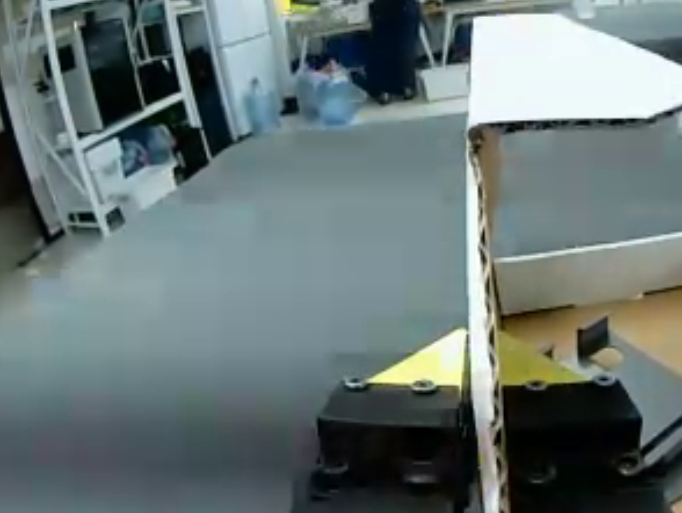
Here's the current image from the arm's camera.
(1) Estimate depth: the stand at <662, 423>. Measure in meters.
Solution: About 0.153 m.
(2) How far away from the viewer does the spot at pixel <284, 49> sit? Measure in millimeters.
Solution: About 4569 mm.
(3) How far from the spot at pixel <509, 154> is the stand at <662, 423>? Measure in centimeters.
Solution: About 40.0 cm.
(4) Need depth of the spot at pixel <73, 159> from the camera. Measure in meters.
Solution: About 2.754 m.
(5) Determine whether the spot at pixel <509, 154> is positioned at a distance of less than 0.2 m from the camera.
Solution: Nope.
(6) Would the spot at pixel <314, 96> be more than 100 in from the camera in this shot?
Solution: Yep.
